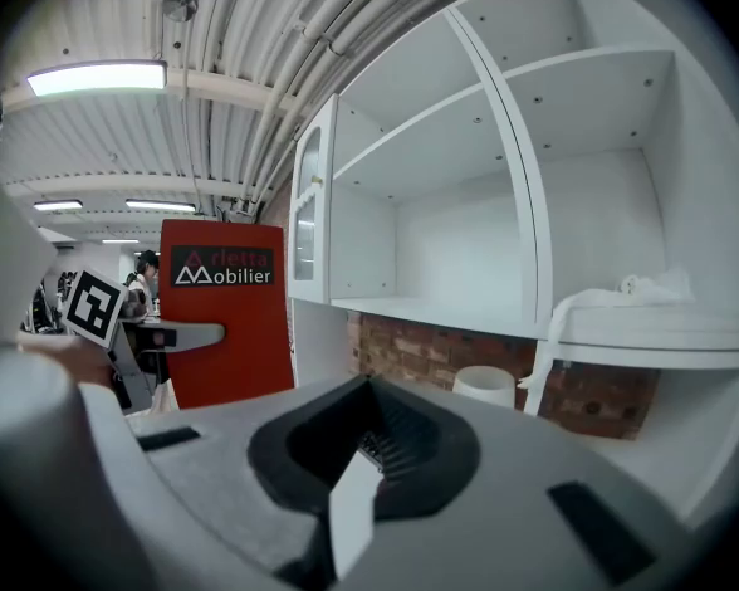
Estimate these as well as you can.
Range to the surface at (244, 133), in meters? 1.398 m.
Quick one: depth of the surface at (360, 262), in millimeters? 508 mm.
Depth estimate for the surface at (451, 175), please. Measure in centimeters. 38.6 cm.
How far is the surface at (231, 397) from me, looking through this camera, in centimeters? 21.3 cm.
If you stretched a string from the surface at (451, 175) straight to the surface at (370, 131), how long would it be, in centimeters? 34.3 cm.
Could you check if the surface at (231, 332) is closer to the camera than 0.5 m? Yep.
